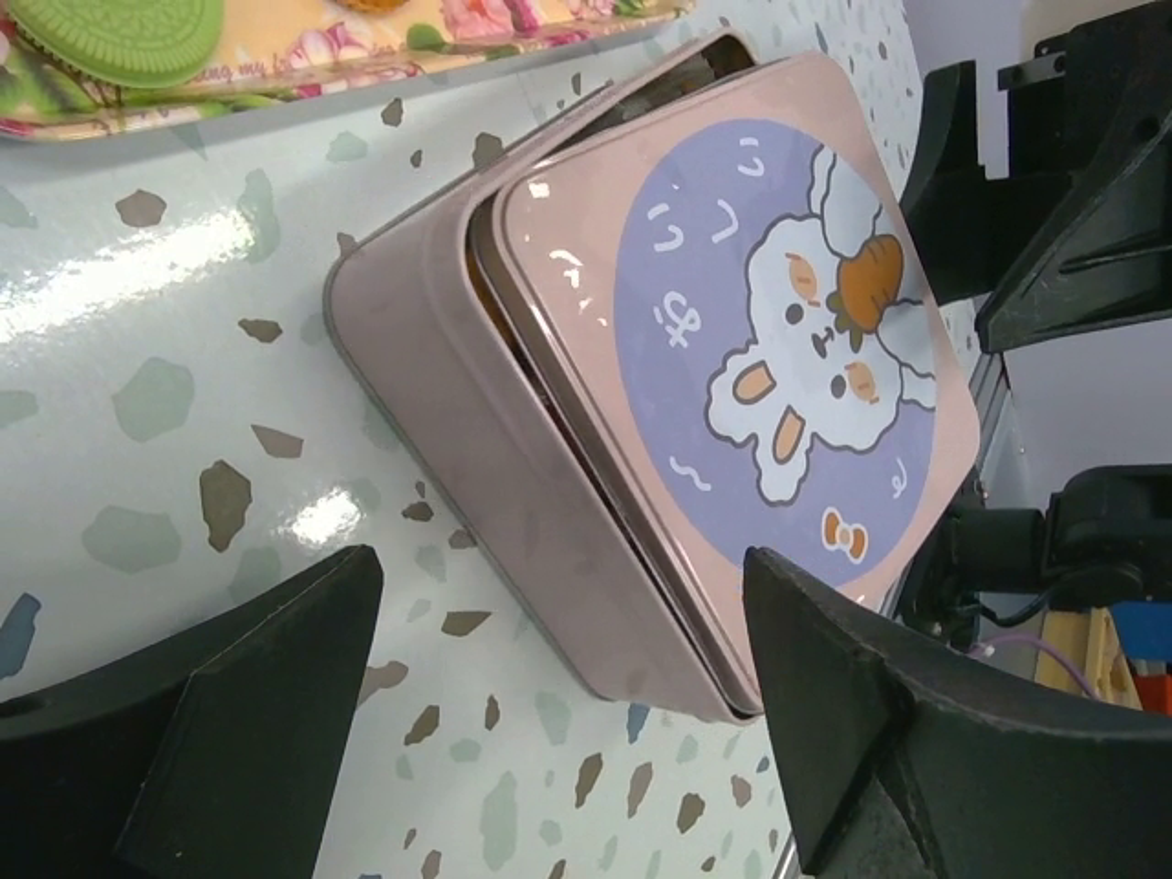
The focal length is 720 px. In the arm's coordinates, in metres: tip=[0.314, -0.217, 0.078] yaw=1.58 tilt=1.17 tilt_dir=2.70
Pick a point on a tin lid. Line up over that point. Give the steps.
Tin lid: at (722, 310)
Spot straight below the gripper: (382, 557)
Offset right in the image ≈ 0.067 m
Offset up in the image ≈ 0.071 m
Image right, in the arm's axes = (cos(yaw), sin(yaw)) = (cos(1.58), sin(1.58)) = (-0.009, 1.000)
Image up, in the arm's axes = (-sin(yaw), cos(yaw)) = (-1.000, -0.009)
Move = offset right × image right + offset up × image up = 0.067 × (-0.009, 1.000) + 0.071 × (-1.000, -0.009) = (-0.072, 0.066) m
New position = tip + move = (0.314, -0.217) + (-0.072, 0.066) = (0.242, -0.151) m
Distance to move = √((-0.072)² + 0.066²) = 0.098 m
Lined up to begin with (within 0.02 m)? 0.098 ≥ 0.02, so no
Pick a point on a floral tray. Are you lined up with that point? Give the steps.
Floral tray: at (306, 50)
Spot straight below the gripper: (382, 557)
Offset right in the image ≈ -0.033 m
Offset up in the image ≈ 0.132 m
Image right, in the arm's axes = (cos(yaw), sin(yaw)) = (cos(1.58), sin(1.58)) = (-0.009, 1.000)
Image up, in the arm's axes = (-sin(yaw), cos(yaw)) = (-1.000, -0.009)
Move = offset right × image right + offset up × image up = -0.033 × (-0.009, 1.000) + 0.132 × (-1.000, -0.009) = (-0.132, -0.034) m
New position = tip + move = (0.314, -0.217) + (-0.132, -0.034) = (0.182, -0.251) m
Distance to move = √((-0.132)² + (-0.034)²) = 0.136 m
Lined up (within 0.02 m)? 0.136 ≥ 0.02, so no
